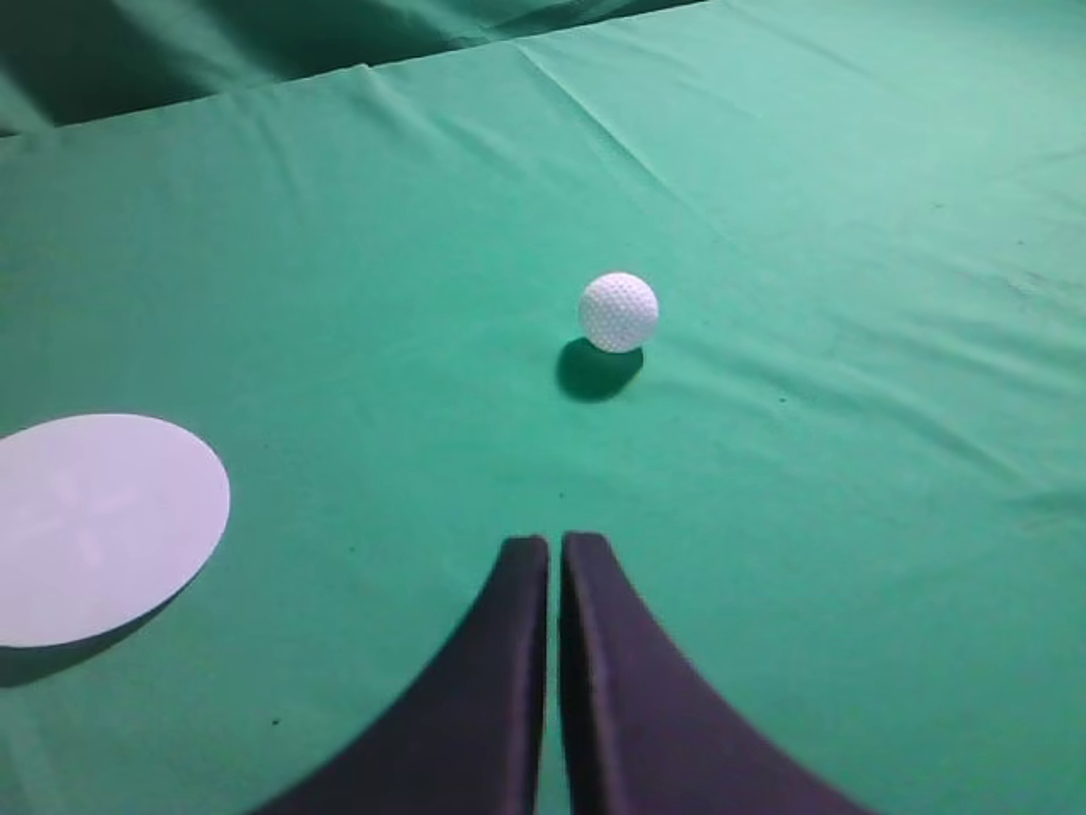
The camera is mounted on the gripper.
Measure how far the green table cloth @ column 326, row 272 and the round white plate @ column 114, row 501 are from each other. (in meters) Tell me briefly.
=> roughly 0.178 meters
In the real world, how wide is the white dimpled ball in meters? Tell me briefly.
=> Best guess: 0.036 meters.
